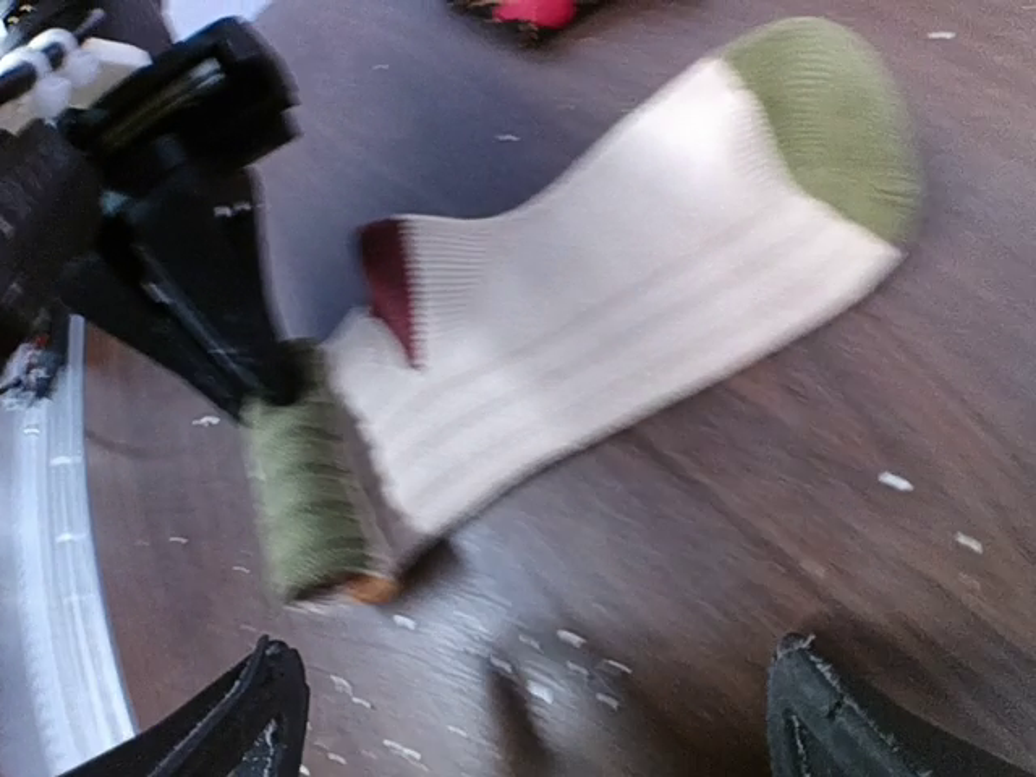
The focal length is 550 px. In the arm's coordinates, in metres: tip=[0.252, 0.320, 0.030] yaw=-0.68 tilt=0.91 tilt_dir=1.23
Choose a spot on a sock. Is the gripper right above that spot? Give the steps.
Sock: at (747, 206)
Spot straight below the gripper: (580, 666)
Offset right in the picture ≈ 0.055 m
Offset up in the picture ≈ 0.108 m
Picture right, in the arm's axes = (cos(yaw), sin(yaw)) = (cos(-0.68), sin(-0.68)) = (0.778, -0.629)
Picture up, in the arm's axes = (-sin(yaw), cos(yaw)) = (0.629, 0.778)
Move = offset right * picture right + offset up * picture up = 0.055 * (0.778, -0.629) + 0.108 * (0.629, 0.778) = (0.111, 0.049) m
Goal = tip + move = (0.252, 0.320) + (0.111, 0.049) = (0.363, 0.369) m
Distance to move = sqrt(0.111^2 + 0.049^2) = 0.121 m
Lined up (within 0.02 m)? 0.121 >= 0.02, so no
